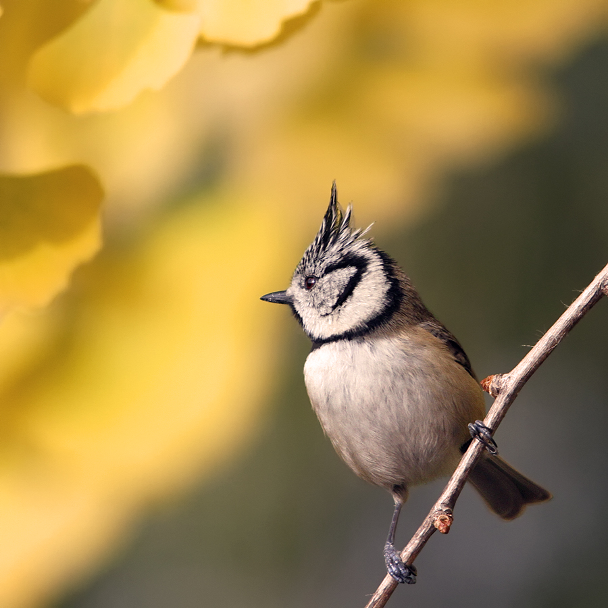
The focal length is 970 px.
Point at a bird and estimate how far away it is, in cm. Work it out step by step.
Pixel: (390, 375)
Endpoints: (315, 238), (504, 519)
Size in the image = √((504 - 315)² + (519 - 238)²) = 339 px
Actual size ≈ 10.0 cm
Distance from the camera = focal length × actual size / size in the image = 970 × 10.0 / 339 = 28.6 cm
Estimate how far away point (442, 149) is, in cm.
35.2
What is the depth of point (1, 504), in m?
0.334
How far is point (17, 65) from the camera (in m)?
0.334
